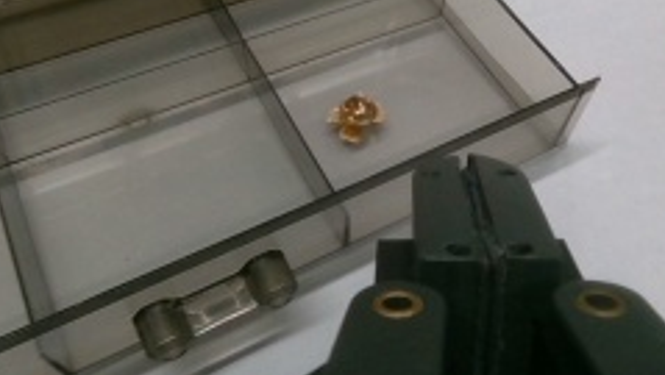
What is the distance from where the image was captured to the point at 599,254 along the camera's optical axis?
162mm

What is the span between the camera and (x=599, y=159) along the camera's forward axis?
18.0 cm

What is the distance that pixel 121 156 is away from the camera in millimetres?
181

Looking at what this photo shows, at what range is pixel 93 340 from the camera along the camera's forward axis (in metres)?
0.137

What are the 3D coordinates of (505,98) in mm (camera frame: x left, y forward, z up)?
(-57, 193, 29)

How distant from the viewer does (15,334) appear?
0.123 meters

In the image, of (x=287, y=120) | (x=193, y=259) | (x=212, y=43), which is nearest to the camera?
(x=193, y=259)

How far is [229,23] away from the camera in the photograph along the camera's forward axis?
0.200m

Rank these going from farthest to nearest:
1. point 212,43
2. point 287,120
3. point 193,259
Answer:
point 212,43 > point 287,120 > point 193,259

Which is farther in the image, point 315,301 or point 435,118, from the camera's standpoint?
point 435,118

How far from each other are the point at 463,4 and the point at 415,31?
0.019 m

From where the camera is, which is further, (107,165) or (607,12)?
(607,12)

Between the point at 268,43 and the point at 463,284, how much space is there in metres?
0.153

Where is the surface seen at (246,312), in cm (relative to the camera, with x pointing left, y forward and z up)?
(1.9, 14.2, -2.8)

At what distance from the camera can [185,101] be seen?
0.631 ft

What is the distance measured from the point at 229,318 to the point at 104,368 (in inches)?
1.33

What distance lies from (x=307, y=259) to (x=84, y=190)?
0.219 feet

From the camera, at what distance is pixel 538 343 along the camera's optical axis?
0.234ft

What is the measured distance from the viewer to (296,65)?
0.201 meters

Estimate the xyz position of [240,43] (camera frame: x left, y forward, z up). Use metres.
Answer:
(0.029, 0.196, 0.046)

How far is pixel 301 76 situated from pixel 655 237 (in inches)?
4.70

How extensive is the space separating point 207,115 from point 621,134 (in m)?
0.131

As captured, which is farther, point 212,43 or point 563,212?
point 212,43
